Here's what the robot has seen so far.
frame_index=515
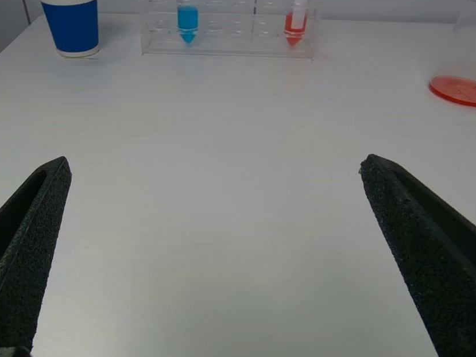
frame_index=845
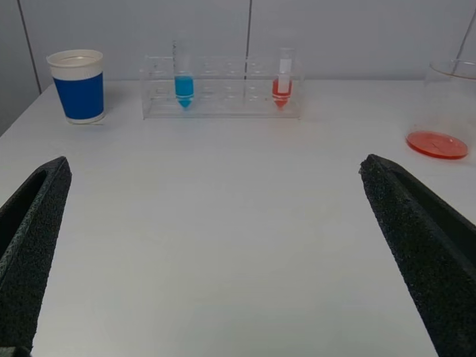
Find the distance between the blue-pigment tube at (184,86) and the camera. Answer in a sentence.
The camera is 54.4 cm from the blue-pigment tube at (184,86).
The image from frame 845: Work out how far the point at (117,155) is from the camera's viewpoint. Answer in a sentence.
It's about 46.7 cm away.
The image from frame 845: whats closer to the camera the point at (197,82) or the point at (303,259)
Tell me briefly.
The point at (303,259), it seems.
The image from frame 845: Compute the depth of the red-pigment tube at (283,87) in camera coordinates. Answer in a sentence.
It's roughly 56.3 cm from the lens.
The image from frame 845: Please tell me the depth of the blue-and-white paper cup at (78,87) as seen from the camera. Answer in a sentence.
It's 49.3 cm away.
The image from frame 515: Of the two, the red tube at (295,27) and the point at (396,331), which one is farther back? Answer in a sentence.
It would be the red tube at (295,27).
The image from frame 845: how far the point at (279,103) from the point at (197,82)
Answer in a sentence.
The distance is about 13.0 cm.
